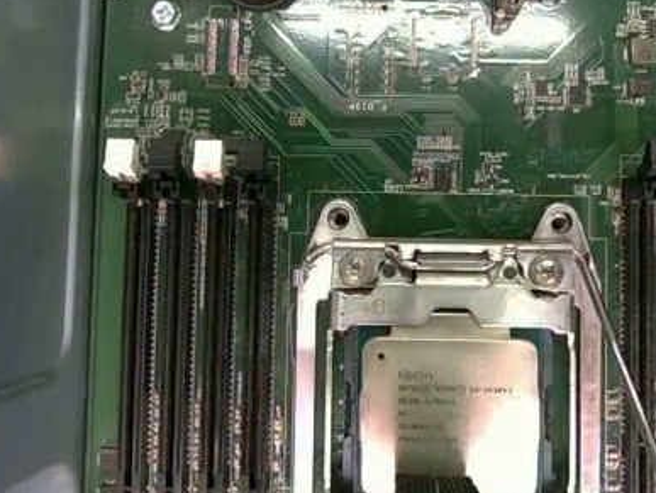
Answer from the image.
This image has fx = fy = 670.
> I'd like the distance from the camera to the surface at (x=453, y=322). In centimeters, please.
Close to 16.1 cm.
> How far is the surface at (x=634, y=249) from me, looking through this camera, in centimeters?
16.1 cm.
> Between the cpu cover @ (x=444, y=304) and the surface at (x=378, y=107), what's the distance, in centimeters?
Roughly 5.3 cm.
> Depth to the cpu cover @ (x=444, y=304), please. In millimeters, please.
It's roughly 160 mm from the lens.
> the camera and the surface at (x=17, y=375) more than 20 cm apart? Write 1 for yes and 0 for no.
0
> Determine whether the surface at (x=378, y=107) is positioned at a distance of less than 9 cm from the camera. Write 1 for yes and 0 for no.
0
